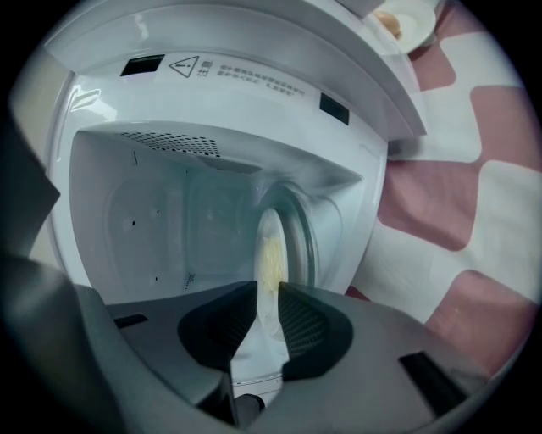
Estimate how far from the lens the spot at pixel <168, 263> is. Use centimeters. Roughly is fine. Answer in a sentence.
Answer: Measured from the camera, the spot at pixel <168, 263> is 21 cm away.
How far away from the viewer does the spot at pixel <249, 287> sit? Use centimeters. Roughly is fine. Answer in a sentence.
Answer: Along the camera's viewing axis, the spot at pixel <249, 287> is 9 cm out.
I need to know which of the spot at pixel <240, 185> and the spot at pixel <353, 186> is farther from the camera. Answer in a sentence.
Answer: Comparing the spot at pixel <353, 186> and the spot at pixel <240, 185>, the more distant object is the spot at pixel <240, 185>.
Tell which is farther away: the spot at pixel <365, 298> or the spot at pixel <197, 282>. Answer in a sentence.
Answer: Of the pair the spot at pixel <365, 298> and the spot at pixel <197, 282>, the one farther out is the spot at pixel <197, 282>.
